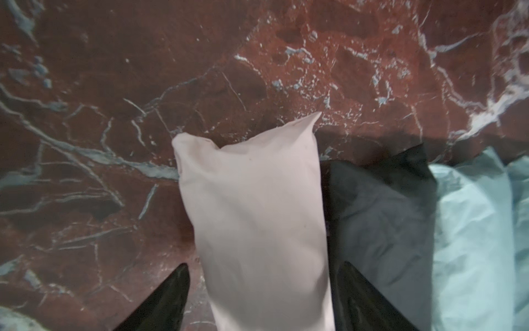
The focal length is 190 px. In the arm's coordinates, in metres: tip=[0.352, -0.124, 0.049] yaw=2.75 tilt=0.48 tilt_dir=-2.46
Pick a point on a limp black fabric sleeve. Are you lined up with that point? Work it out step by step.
Limp black fabric sleeve: pixel (383, 197)
Where the gripper would land: (252, 241)
Gap right in the image ≈ 0.066 m
Gap up in the image ≈ 0.033 m
Image right, in the arm's axes = (cos(yaw), sin(yaw)) = (cos(2.75), sin(2.75)) = (-0.924, 0.382)
Image up, in the arm's axes = (-sin(yaw), cos(yaw)) = (-0.382, -0.924)
Move = gap right × image right + gap up × image up = 0.066 × (-0.924, 0.382) + 0.033 × (-0.382, -0.924) = (-0.074, -0.005) m
New position = tip + move = (0.352, -0.124) + (-0.074, -0.005) = (0.278, -0.129) m
Length of the move = √((-0.074)² + (-0.005)²) = 0.074 m
Lined up (within 0.02 m)? 0.074 ≥ 0.02, so no
